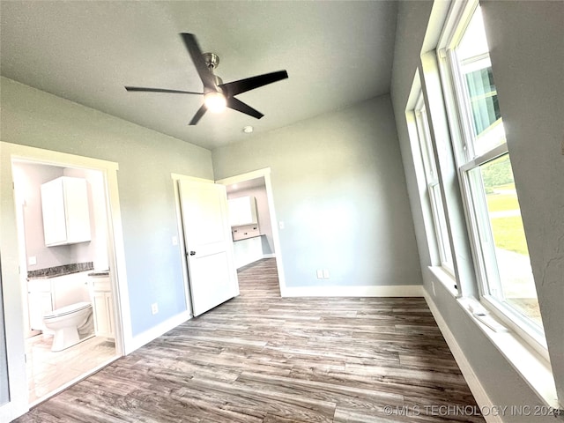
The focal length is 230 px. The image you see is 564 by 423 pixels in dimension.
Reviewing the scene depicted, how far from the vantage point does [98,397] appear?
1.77 m

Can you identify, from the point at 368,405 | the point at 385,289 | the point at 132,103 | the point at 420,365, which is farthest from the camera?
the point at 385,289

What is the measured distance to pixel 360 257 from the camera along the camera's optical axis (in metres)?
3.17

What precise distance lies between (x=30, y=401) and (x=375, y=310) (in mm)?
3206

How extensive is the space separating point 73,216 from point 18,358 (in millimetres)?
2097

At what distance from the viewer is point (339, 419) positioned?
1303mm

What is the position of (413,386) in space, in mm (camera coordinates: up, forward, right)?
(-1132, 1460, 853)

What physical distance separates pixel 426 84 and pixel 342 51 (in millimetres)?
1017

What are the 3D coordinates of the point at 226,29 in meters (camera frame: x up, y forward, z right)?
(1.36, 1.69, -0.41)

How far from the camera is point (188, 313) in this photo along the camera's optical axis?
3.19m

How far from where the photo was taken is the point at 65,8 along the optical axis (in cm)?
140

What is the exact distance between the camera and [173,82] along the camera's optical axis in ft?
7.17

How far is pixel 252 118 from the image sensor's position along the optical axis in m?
3.16

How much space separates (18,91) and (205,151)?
2.29 metres

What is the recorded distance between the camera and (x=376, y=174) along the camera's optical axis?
307cm

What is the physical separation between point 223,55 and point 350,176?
213cm

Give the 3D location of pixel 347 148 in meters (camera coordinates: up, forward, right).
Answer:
(0.90, 3.22, 0.94)

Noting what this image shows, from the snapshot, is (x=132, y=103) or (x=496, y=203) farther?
(x=132, y=103)

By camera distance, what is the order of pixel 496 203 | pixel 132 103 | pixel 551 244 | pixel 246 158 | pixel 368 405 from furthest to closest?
pixel 246 158
pixel 132 103
pixel 368 405
pixel 496 203
pixel 551 244

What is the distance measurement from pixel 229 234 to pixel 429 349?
124 inches

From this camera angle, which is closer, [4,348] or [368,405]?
[368,405]

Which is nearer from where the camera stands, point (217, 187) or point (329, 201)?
point (329, 201)

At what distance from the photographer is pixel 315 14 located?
1666 millimetres
